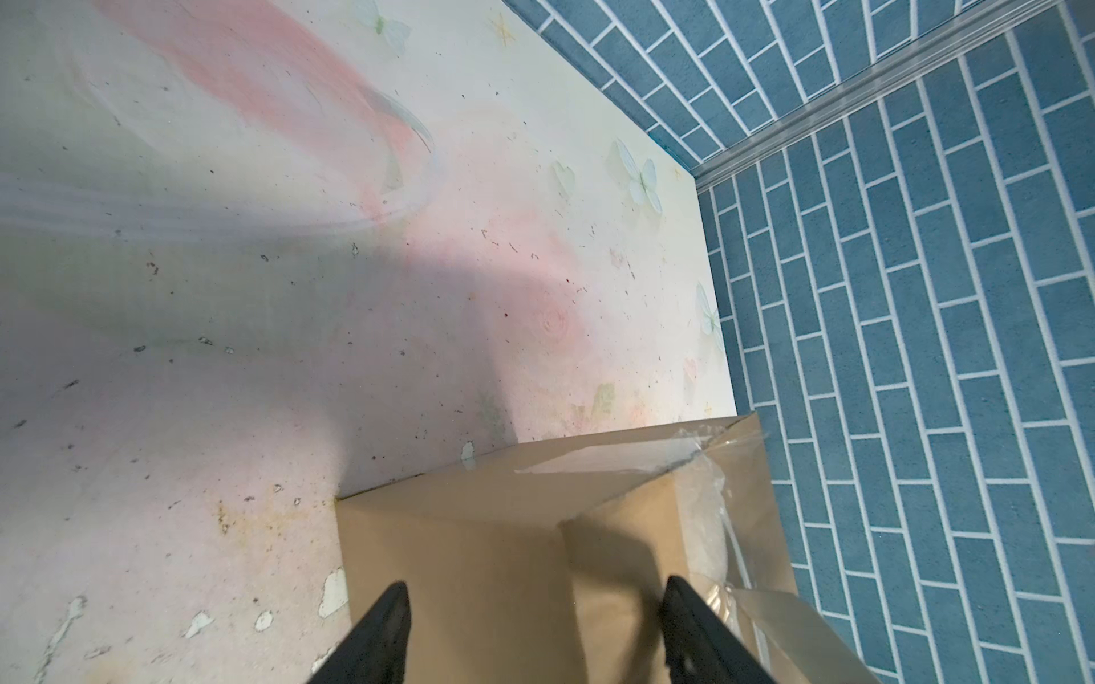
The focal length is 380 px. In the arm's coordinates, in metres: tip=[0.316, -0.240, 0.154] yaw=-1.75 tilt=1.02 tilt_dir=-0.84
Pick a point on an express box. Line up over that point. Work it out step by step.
Express box: pixel (474, 563)
Going straight down, the gripper lands at: (529, 597)
Offset right in the picture ≈ -0.003 m
Offset up in the picture ≈ 0.007 m
Picture right, in the arm's axes = (cos(yaw), sin(yaw)) = (cos(-1.75), sin(-1.75)) = (-0.178, -0.984)
Picture up, in the arm's axes = (-sin(yaw), cos(yaw)) = (0.984, -0.178)
Move = offset right × picture right + offset up × picture up = -0.003 × (-0.178, -0.984) + 0.007 × (0.984, -0.178) = (0.007, 0.002) m
Goal = tip + move = (0.316, -0.240) + (0.007, 0.002) = (0.323, -0.238) m
Distance to move = √(0.007² + 0.002²) = 0.007 m
Lined up before the move (within 0.02 m)? 0.007 < 0.02, so yes
